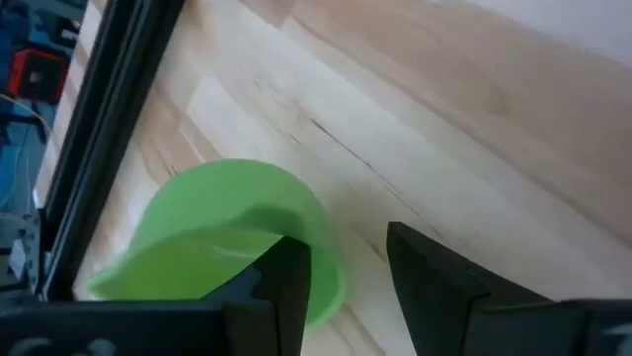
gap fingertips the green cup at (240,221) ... 3.7 cm
